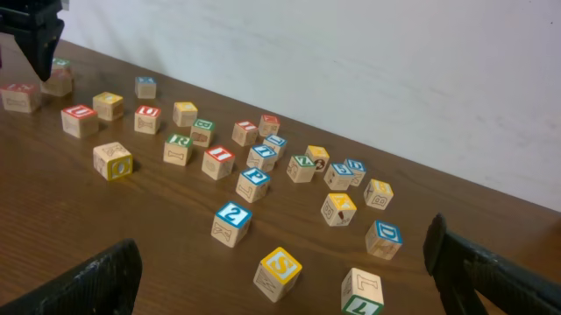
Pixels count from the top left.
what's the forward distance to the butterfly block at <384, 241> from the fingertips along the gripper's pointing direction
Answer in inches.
About 7.5 inches
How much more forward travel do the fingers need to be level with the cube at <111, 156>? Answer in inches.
About 8.5 inches
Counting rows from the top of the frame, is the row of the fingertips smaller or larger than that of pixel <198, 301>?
Smaller
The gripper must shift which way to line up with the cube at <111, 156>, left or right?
Left
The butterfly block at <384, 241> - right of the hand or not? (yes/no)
Yes
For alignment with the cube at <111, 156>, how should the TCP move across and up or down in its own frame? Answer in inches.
7.4 inches left / 2.4 inches down
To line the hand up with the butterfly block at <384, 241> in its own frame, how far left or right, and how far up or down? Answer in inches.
4.9 inches right / 6.2 inches down
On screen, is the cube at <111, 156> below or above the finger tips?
Above
